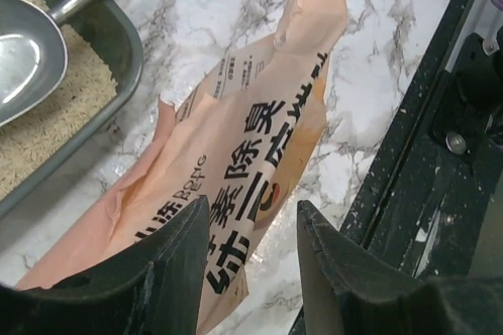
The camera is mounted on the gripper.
Relative to the TCP, is the silver scoop at (5, 48) off to the right? Write 1 for yes and 0 for no.

0

The silver scoop at (5, 48): still ahead of the fingertips after they advance 13 centimetres in the direction they face? Write 1 for yes and 0 for no.

1

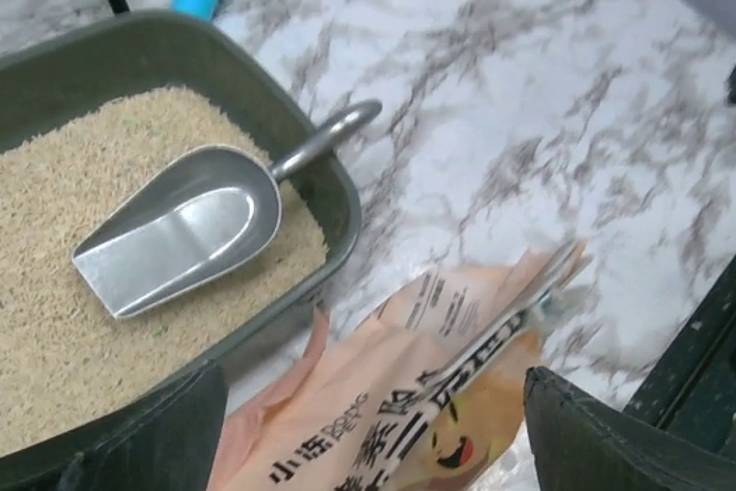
Relative to the TCP, is the silver scoop at (203, 218) off to the right? Write 1 for yes and 0 for no.

0

The silver scoop at (203, 218): still ahead of the fingertips after they advance 50 centimetres in the direction they face? Write 1 for yes and 0 for no.

0

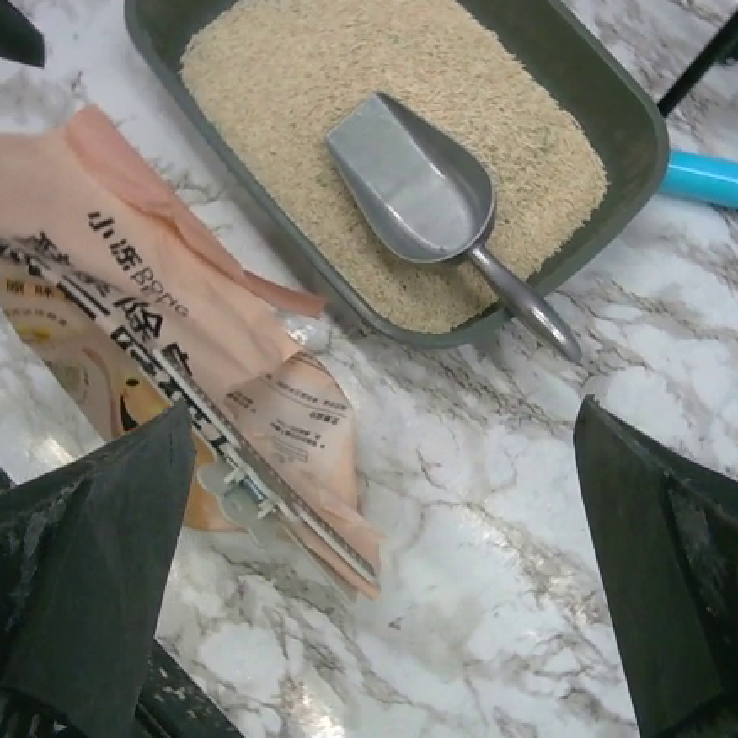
Relative to the TCP, is the silver scoop at (423, 191) off to the right? Write 1 for yes and 0 for no.

1

The silver scoop at (423, 191): still ahead of the fingertips after they advance 60 centimetres in the direction they face? Write 1 for yes and 0 for no.

0

